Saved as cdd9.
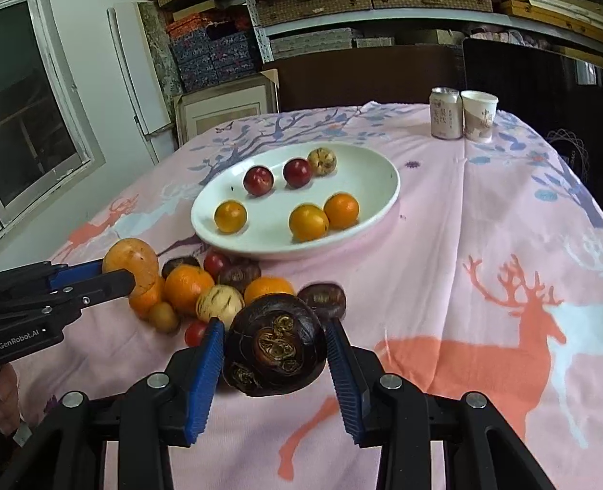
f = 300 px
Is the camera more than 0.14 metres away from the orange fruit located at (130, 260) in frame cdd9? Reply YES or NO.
YES
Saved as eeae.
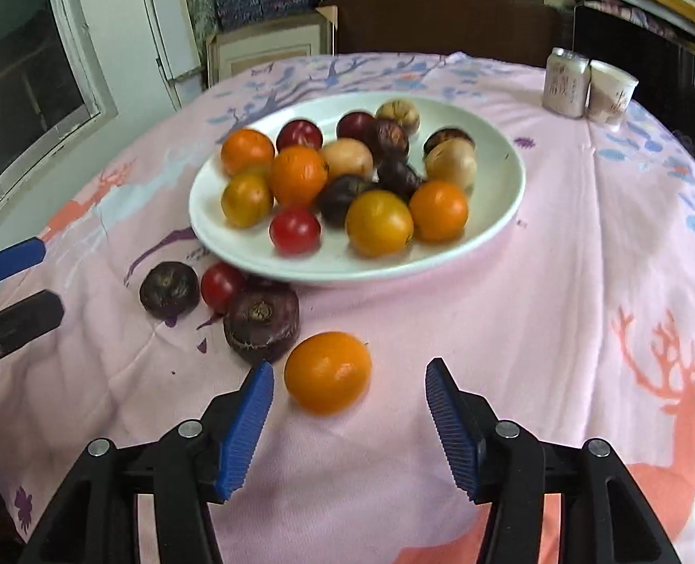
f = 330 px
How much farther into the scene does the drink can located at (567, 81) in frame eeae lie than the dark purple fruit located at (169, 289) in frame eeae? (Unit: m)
0.110 metres
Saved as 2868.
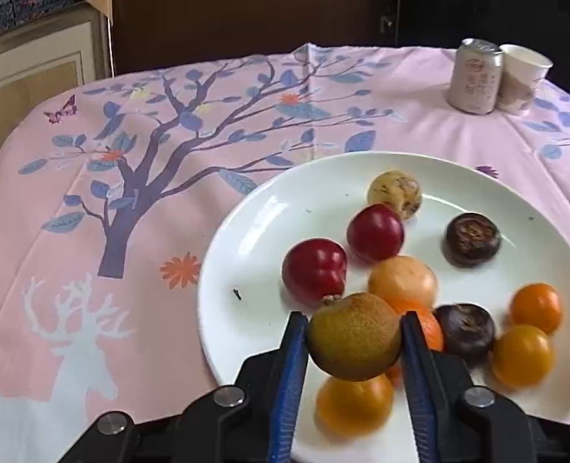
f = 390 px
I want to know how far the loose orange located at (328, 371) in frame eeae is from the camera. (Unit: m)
0.137 metres
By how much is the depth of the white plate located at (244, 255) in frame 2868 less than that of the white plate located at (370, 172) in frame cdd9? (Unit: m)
0.115 metres
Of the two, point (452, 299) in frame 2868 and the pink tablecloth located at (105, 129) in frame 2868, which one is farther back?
the pink tablecloth located at (105, 129) in frame 2868
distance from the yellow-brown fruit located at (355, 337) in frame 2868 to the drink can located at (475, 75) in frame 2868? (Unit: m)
0.436 metres
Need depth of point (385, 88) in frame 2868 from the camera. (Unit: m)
0.494 metres
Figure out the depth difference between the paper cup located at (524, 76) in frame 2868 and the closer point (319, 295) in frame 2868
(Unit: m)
0.178 metres
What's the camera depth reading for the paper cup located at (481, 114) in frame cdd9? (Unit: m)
0.415 metres
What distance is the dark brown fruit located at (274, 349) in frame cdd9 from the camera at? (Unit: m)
0.110 metres
